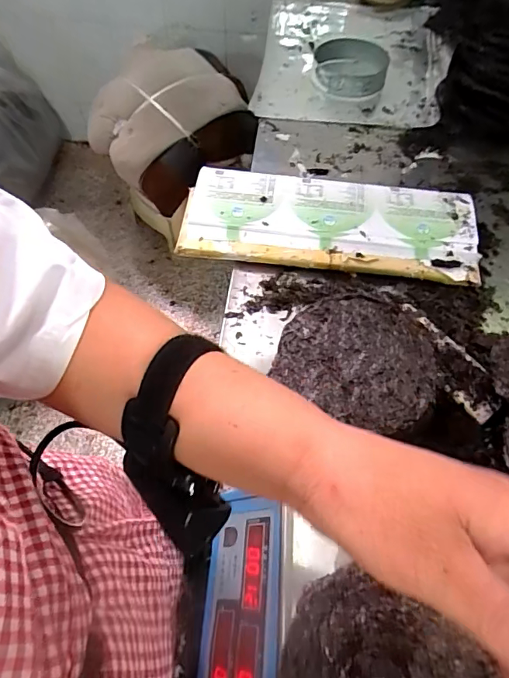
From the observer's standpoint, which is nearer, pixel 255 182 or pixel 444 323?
pixel 444 323

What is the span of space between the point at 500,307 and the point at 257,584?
1.947 ft

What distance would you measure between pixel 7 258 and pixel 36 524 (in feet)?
0.462

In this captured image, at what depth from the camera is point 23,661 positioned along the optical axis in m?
0.187

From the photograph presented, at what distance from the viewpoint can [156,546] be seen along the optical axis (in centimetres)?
41.1

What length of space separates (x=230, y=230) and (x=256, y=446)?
67.0 cm

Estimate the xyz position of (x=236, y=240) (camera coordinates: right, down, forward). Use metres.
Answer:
(-0.032, -0.175, 0.830)

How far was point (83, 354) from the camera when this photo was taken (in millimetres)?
245

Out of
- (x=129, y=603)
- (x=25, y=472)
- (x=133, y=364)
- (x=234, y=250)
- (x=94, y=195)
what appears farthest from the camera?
(x=94, y=195)

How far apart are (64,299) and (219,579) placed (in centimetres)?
34.0

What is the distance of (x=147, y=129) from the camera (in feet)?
4.566

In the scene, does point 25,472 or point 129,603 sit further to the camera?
point 129,603

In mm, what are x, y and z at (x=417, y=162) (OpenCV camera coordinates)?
(335, -362, 964)

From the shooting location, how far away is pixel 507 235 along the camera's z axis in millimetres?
859

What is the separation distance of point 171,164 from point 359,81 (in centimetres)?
61.4

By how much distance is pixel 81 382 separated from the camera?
243 millimetres

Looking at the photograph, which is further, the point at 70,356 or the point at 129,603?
the point at 129,603

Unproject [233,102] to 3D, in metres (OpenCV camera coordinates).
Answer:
(-0.062, -0.714, 1.422)

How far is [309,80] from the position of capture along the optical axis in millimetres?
1213

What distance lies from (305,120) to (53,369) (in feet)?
3.344

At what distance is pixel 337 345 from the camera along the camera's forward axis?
0.608 metres

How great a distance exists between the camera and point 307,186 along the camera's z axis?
85.0 cm

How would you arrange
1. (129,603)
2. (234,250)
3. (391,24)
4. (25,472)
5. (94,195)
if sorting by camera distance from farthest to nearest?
1. (94,195)
2. (391,24)
3. (234,250)
4. (129,603)
5. (25,472)
